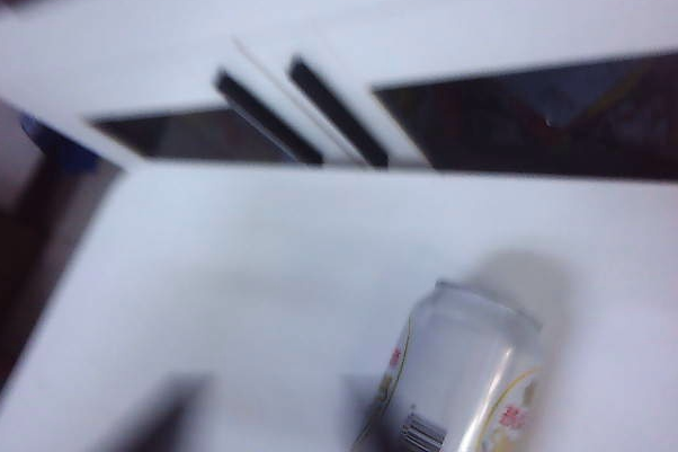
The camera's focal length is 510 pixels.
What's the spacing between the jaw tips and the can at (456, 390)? about 6.0 inches
